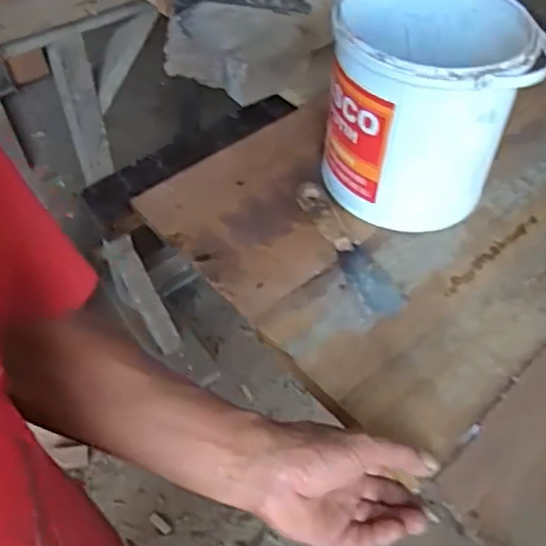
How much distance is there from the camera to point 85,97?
3.689ft

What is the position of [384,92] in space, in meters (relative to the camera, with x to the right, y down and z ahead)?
(0.095, -0.154, 0.522)

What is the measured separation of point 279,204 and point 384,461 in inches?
11.60

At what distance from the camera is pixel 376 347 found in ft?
1.780

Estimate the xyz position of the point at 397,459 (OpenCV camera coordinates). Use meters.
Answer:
(0.089, 0.131, 0.462)

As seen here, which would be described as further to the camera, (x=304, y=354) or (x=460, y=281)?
(x=460, y=281)

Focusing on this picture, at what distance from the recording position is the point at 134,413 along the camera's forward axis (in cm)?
44.6

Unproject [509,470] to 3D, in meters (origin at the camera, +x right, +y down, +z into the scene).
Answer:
(0.178, 0.147, 0.486)

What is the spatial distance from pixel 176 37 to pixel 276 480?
503 mm

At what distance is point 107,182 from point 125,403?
1.280 ft

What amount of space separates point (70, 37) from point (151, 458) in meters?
0.860

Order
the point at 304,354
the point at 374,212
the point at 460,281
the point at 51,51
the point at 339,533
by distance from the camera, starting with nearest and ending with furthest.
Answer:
the point at 339,533 → the point at 304,354 → the point at 460,281 → the point at 374,212 → the point at 51,51

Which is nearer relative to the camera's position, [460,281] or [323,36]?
[460,281]

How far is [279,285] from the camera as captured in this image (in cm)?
58.8

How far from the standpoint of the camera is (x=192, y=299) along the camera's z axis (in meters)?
1.738

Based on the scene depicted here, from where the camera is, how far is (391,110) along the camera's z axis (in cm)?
53.4

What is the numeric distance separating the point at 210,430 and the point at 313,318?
15.3 centimetres

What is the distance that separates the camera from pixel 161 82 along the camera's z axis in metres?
1.452

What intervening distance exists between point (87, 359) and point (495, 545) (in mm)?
310

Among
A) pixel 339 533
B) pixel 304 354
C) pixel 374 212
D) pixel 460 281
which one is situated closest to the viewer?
pixel 339 533

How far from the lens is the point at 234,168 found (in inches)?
27.40

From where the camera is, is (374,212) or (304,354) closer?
(304,354)

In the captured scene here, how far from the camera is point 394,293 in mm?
583
